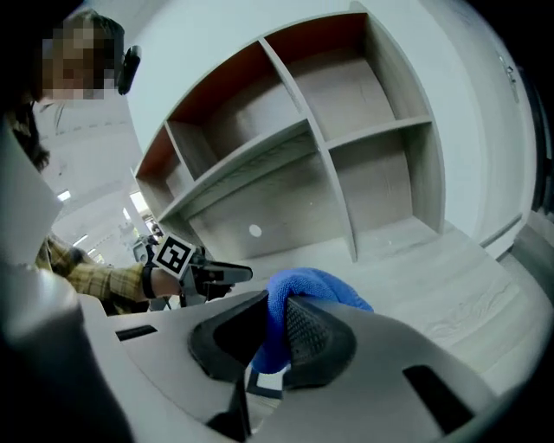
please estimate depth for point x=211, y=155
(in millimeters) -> 383 mm
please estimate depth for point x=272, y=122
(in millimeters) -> 312 mm
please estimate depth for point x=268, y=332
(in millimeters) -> 86 mm
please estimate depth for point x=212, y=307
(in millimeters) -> 68 mm
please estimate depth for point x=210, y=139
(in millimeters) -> 369 mm
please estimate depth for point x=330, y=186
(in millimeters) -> 352 mm
